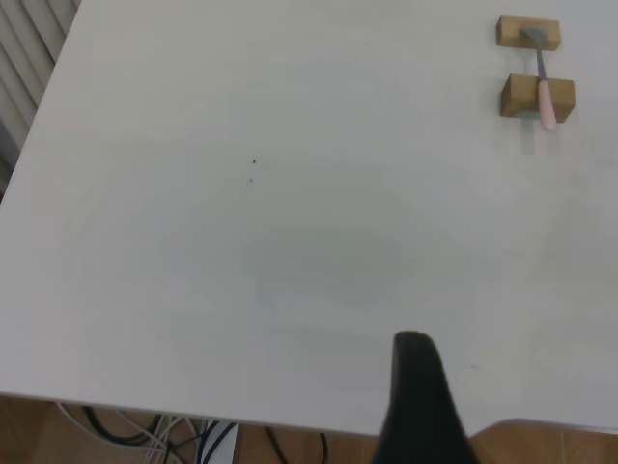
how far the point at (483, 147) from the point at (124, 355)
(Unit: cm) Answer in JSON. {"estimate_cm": 36.9}
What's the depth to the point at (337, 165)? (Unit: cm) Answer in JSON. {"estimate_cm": 55.1}
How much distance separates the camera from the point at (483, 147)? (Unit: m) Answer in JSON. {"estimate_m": 0.563}
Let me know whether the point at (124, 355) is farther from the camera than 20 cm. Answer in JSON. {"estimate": true}
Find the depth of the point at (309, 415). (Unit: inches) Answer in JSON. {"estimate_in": 17.7}
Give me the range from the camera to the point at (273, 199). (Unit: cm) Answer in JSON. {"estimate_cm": 53.4}
